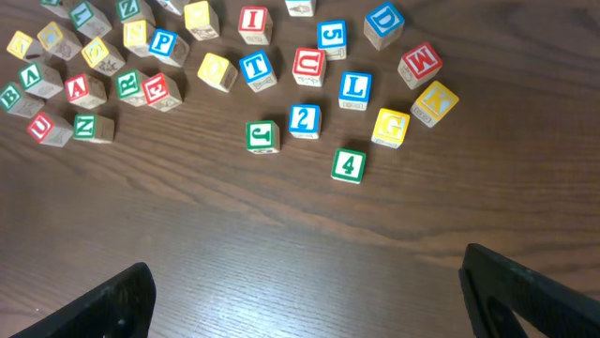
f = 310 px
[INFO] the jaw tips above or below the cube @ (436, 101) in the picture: Below.
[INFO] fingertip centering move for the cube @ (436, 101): Right by 13.6 cm and up by 0.6 cm.
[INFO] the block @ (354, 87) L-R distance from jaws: Right by 5.8 cm.
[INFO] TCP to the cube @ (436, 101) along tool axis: 22.7 cm.
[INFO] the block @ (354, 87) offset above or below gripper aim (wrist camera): Up by 1.6 cm.
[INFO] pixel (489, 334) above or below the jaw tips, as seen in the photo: Below.
